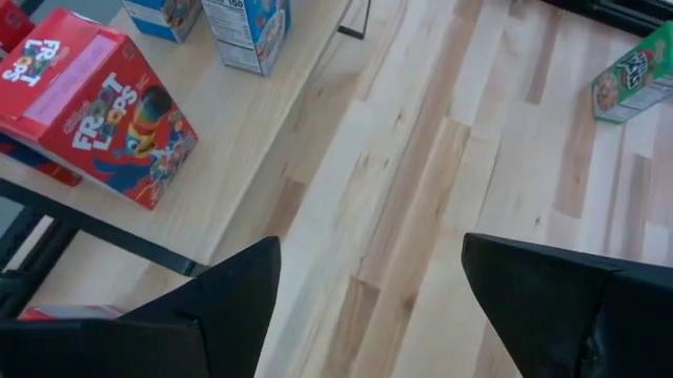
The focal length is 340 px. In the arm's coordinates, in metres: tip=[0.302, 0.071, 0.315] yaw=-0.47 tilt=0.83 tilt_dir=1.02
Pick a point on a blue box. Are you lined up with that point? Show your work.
Blue box: at (164, 17)
Where the gripper would land if lowered straight down: (329, 334)
Offset right in the picture ≈ -0.154 m
Offset up in the picture ≈ 0.234 m
Picture right, in the arm's axes = (cos(yaw), sin(yaw)) = (cos(-0.47), sin(-0.47)) = (0.892, -0.453)
Picture up, in the arm's axes = (-sin(yaw), cos(yaw)) = (0.453, 0.892)
Move = offset right * picture right + offset up * picture up = -0.154 * (0.892, -0.453) + 0.234 * (0.453, 0.892) = (-0.031, 0.278) m
Target = tip + move = (0.302, 0.071) + (-0.031, 0.278) = (0.271, 0.349) m
Length of the move = sqrt((-0.031)^2 + 0.278^2) = 0.280 m
Lined up (within 0.02 m)? 0.280 >= 0.02, so no
